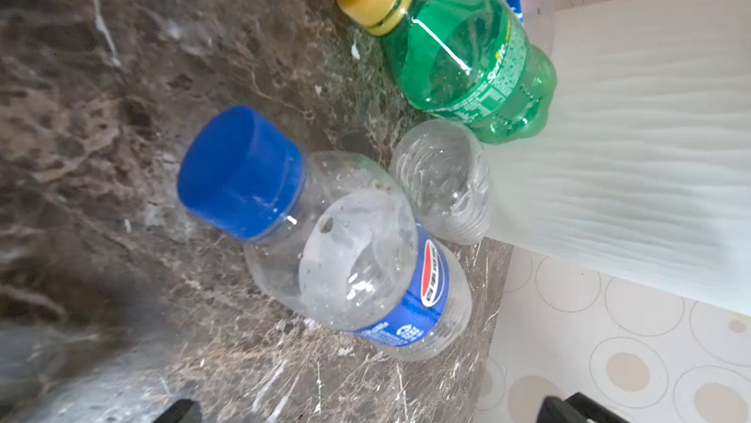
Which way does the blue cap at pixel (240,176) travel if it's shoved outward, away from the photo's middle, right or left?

left

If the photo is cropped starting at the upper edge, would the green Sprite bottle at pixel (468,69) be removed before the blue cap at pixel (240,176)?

yes

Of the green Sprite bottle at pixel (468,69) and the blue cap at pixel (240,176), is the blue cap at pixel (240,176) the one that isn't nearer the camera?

no

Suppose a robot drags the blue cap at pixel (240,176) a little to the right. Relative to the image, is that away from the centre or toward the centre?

toward the centre

